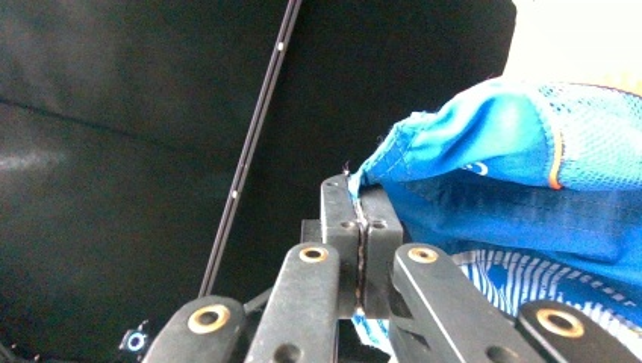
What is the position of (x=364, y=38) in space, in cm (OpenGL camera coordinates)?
(16.3, 53.3, -122.7)

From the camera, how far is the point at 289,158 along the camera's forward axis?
123.2cm

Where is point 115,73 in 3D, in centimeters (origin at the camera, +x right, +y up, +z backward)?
(-67.2, 35.4, -107.3)

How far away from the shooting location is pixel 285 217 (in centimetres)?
126.2

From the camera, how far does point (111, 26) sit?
1.046 m

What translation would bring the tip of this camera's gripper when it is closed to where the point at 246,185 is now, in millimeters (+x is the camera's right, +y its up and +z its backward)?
(-282, -9, -1098)

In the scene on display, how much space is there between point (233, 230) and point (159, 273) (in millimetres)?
308

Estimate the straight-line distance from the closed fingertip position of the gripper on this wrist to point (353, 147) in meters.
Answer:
1.177

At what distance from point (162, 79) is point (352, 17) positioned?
706 mm

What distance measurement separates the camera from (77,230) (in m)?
1.121

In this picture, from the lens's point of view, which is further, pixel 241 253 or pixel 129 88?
pixel 241 253

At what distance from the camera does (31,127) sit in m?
1.048

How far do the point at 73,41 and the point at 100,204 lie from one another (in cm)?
53.3

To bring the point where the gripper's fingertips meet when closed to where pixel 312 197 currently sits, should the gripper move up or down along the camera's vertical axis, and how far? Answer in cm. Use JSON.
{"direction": "down", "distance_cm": 5.6}

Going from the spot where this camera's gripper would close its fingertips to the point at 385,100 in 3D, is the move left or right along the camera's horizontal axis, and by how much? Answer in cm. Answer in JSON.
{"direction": "right", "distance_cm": 24.2}

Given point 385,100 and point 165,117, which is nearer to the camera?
point 165,117

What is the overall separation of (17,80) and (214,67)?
596 mm

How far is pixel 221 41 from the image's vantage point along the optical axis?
112.2cm

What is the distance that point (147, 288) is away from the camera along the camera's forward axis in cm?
120.0

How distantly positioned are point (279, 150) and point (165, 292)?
2.218 ft

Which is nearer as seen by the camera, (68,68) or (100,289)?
(68,68)

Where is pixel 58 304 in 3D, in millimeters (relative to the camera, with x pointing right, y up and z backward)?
(-916, -433, -1141)

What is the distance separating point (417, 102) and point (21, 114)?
135.9 centimetres

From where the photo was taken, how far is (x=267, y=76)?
1.160 metres

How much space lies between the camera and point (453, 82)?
51.87 inches
